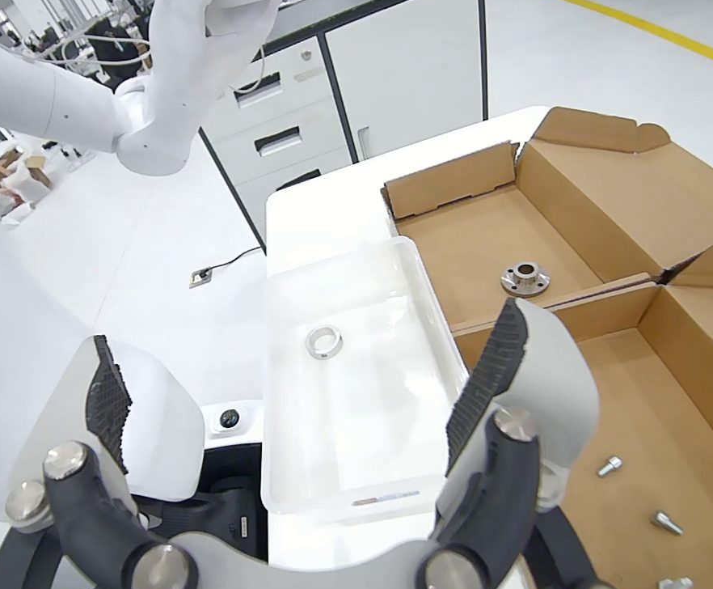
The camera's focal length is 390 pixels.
**Give me the range from the camera to the dark cabinet at (397, 55).**
approx. 94.4 cm

**Looking at this photo, is the point at (233, 261) or the point at (419, 14) farther from where the picture was taken?**
the point at (233, 261)

**What is the depth value of the point at (147, 310)?**
approx. 194.5 cm

